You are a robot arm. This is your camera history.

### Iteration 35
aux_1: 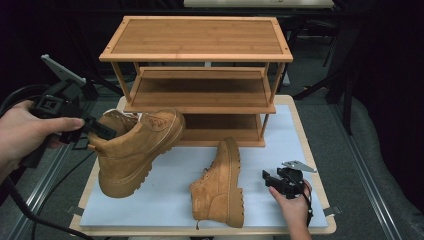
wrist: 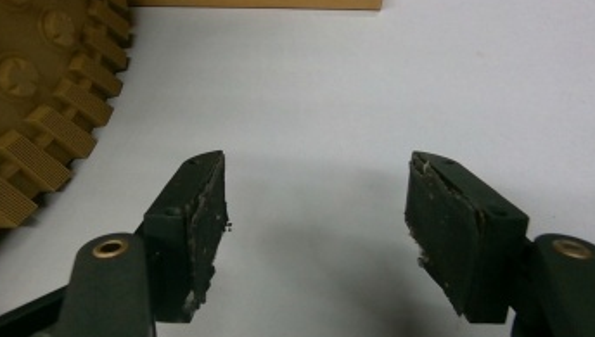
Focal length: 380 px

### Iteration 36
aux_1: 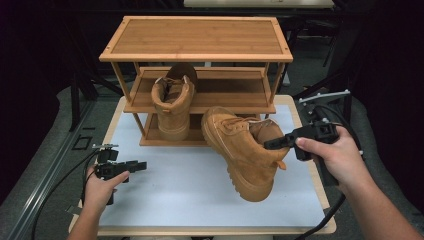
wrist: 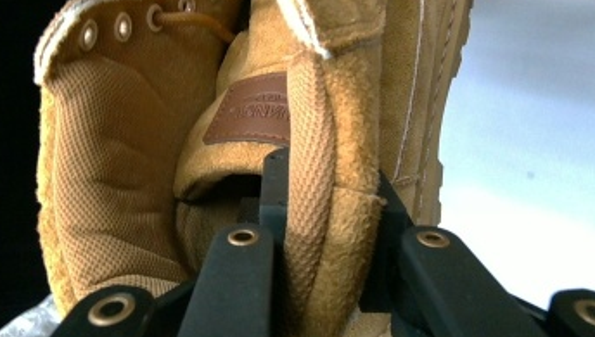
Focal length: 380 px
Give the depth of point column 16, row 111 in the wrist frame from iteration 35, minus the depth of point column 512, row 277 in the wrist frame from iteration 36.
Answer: -7.3 inches.
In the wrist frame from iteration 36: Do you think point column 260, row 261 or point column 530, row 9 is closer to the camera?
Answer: Point column 260, row 261.
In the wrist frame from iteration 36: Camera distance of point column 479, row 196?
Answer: 13.3 inches.
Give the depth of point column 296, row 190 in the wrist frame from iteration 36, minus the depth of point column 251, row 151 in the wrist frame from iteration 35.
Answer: -2.8 inches.
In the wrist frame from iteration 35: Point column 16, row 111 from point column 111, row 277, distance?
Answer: 4.2 inches.
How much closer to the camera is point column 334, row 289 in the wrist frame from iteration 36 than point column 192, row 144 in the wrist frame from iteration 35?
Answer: 3.1 inches.
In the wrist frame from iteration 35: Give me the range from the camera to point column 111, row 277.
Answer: 2.3 inches.
